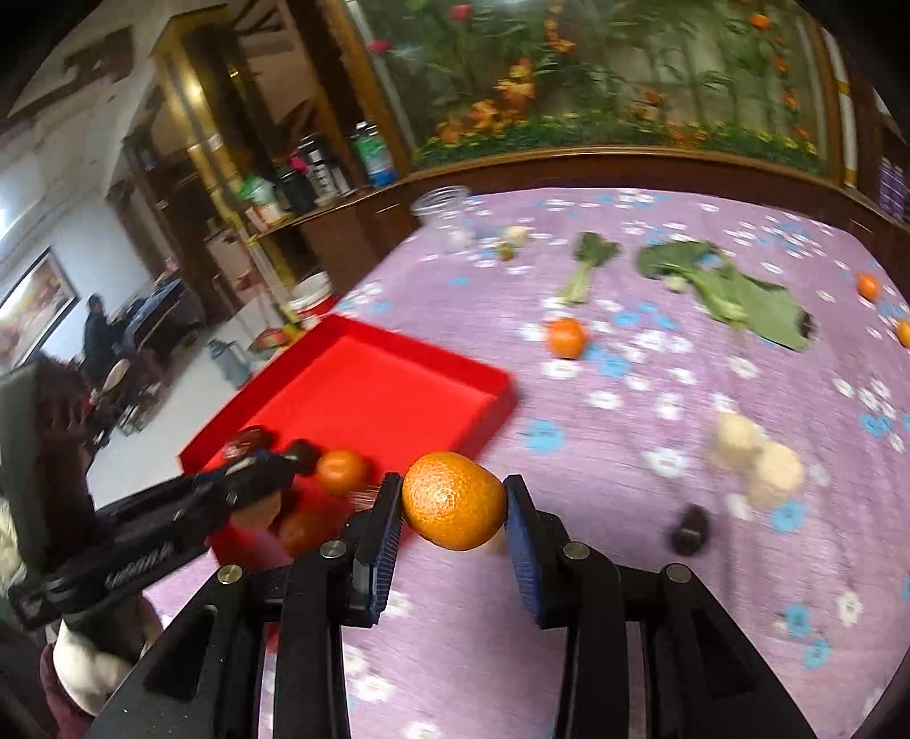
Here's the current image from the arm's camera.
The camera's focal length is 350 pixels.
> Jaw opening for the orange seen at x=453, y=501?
3.5 centimeters
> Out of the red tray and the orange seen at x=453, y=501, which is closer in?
The orange
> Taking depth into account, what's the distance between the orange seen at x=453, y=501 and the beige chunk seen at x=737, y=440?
16.4 centimeters
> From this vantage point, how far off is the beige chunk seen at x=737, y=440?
14.4 centimeters
